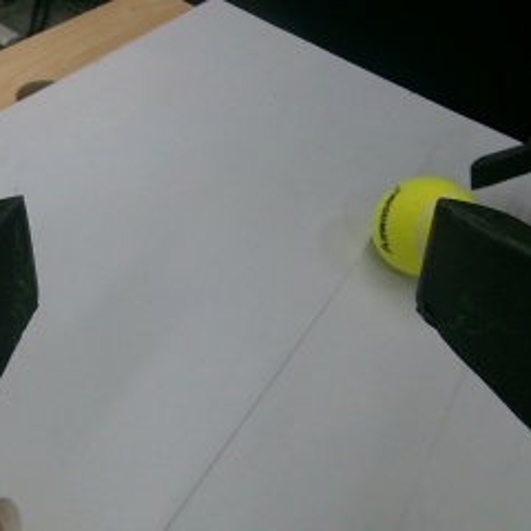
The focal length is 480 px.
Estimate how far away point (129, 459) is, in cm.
24.3
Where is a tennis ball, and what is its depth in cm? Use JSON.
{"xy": [403, 213], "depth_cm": 30.4}
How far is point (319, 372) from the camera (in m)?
0.287
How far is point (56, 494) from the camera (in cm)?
23.0
